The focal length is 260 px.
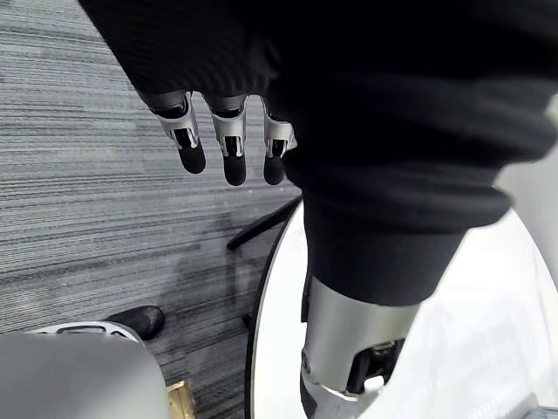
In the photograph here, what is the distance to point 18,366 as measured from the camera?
0.154m

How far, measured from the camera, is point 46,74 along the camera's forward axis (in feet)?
1.931

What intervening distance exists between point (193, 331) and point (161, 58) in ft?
2.218

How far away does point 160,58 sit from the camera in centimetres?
7.2

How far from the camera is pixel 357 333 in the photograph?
0.070m

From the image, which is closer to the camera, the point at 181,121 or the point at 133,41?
the point at 133,41

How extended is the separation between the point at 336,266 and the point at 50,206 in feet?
2.330

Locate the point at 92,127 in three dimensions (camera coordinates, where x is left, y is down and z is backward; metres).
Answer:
(0.446, -0.208, -0.608)

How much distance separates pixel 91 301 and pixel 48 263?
0.379ft

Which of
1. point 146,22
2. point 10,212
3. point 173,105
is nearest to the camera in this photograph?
point 146,22

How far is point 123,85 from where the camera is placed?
2.114ft

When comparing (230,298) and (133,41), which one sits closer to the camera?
(133,41)

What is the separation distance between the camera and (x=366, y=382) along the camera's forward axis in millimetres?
75

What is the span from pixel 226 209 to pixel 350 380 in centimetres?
66.1

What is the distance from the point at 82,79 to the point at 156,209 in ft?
1.133

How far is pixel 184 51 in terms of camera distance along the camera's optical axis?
0.069m

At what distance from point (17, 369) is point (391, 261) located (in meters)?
0.219

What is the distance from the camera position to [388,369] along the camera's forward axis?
74mm

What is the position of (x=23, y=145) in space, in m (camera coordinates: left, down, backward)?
(0.558, -0.155, -0.554)

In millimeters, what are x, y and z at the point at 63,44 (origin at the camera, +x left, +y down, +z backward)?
(521, -405, -608)

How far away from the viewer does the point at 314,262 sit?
0.076 m

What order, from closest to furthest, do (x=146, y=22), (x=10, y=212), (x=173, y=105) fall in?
1. (x=146, y=22)
2. (x=173, y=105)
3. (x=10, y=212)
